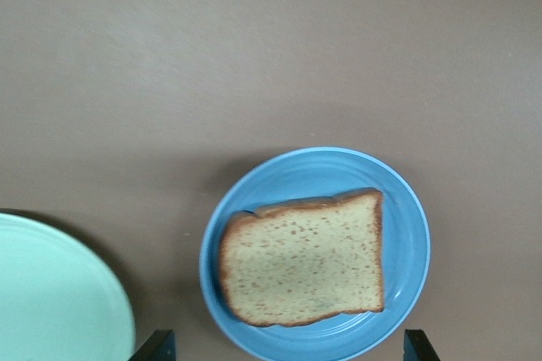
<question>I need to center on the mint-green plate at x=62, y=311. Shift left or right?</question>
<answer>Left</answer>
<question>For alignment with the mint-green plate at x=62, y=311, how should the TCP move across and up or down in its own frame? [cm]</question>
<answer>19.1 centimetres to the left, 4.6 centimetres down</answer>
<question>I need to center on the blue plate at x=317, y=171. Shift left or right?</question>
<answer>Right</answer>
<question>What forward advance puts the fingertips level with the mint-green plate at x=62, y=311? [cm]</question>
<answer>13.7 centimetres</answer>
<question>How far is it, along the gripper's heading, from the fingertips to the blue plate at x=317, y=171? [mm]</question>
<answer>173 millimetres</answer>
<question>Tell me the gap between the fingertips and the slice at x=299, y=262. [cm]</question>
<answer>16.6 centimetres</answer>
